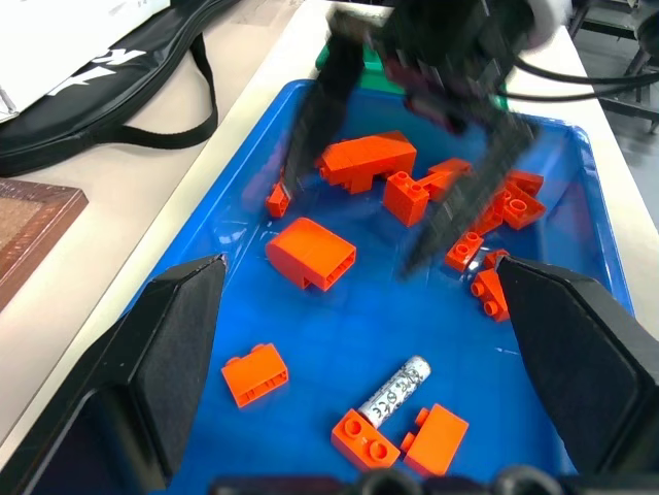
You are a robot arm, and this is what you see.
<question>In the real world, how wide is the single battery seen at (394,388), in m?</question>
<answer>I'd estimate 0.012 m.</answer>
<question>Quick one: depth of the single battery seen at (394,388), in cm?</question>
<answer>Close to 20.0 cm.</answer>
